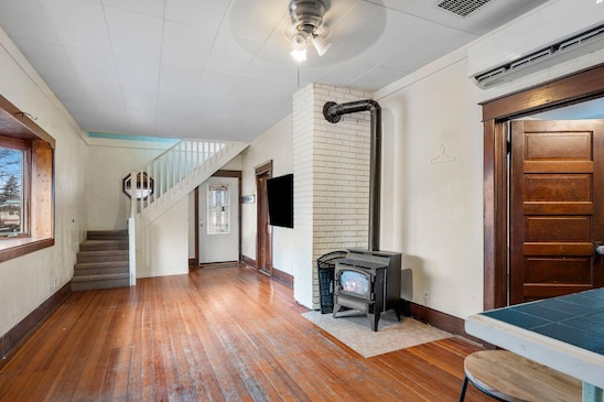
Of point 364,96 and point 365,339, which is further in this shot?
point 364,96

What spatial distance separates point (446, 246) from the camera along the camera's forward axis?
3318 mm

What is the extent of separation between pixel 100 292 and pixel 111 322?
5.65 ft

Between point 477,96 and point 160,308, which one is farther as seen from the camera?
point 160,308

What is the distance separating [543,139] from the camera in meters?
3.00

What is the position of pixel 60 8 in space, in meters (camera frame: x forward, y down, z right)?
(2.41, -1.47, -1.85)

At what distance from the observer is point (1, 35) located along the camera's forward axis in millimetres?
2648

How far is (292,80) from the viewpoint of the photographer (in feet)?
12.9

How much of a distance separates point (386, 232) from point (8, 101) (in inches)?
164

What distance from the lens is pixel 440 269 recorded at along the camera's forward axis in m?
3.37

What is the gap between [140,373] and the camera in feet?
7.87

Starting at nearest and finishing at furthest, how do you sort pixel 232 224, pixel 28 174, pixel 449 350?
pixel 449 350
pixel 28 174
pixel 232 224

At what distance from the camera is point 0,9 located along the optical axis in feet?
7.91

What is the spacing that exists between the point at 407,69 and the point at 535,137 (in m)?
1.47

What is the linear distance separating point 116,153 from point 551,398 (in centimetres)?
775

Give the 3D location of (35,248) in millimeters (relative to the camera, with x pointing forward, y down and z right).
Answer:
(3399, 531, -2965)

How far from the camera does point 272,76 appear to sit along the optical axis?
3.76 m

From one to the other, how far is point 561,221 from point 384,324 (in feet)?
6.47

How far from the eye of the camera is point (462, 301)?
123 inches

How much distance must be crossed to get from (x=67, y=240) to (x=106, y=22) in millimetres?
3671

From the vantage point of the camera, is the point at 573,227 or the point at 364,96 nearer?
the point at 573,227

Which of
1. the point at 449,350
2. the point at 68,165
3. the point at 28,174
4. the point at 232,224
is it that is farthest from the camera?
the point at 232,224

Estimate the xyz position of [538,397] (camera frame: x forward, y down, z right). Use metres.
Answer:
(1.05, 0.66, 0.79)
